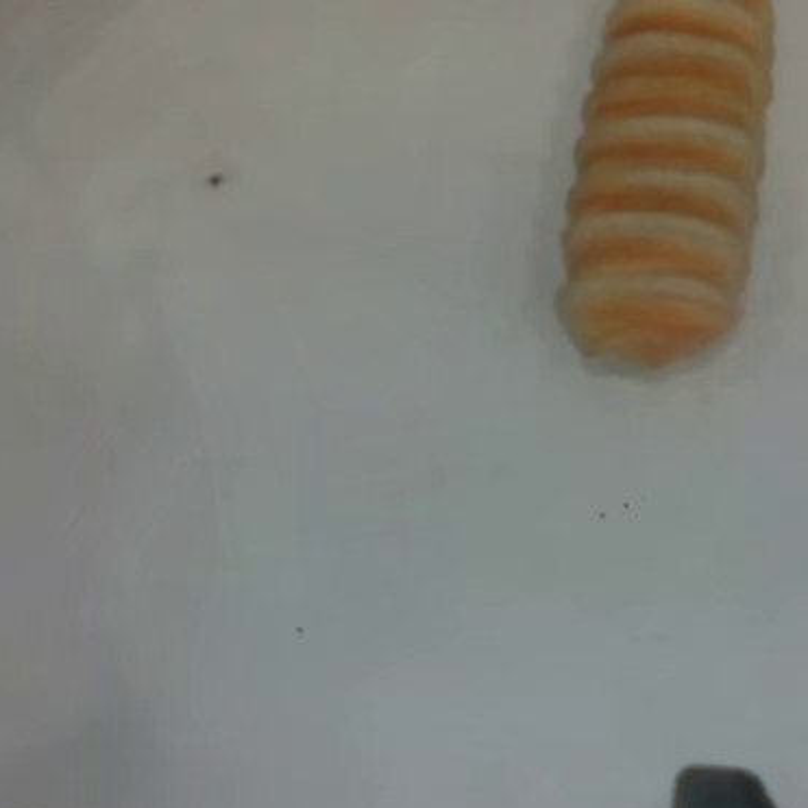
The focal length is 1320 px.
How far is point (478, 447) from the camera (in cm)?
46.3
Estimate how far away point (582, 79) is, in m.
0.493
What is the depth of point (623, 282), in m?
0.434
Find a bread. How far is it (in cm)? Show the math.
Position in the image: (663, 207)
Opposite edges: (579, 165), (753, 190)
Span in the image = sqrt((753 - 579)**2 + (190 - 165)**2) = 176 px
True span ~ 5.9 cm
Distance = focal length * true span / span in the image = 1320 * 5.9 / 176 = 44.3 cm
